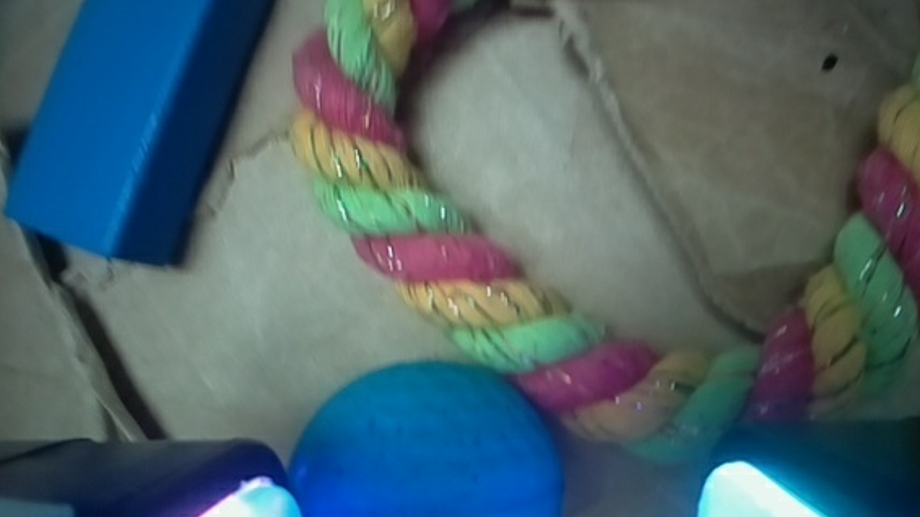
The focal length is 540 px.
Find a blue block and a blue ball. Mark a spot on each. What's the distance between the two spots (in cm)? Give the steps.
Blue block: pixel (127, 129), depth: about 9.0 cm
Blue ball: pixel (428, 478), depth: about 6.7 cm
Offset in the image plane: about 7.5 cm
Depth offset = 9.0 - 6.7 = 2.3 cm
Distance = sqrt(offset in the image plane^2 + depth offset^2) = sqrt(7.5^2 + 2.3^2) = 7.8 cm
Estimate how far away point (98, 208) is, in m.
0.09
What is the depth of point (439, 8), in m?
0.09
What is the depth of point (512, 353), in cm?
8.3
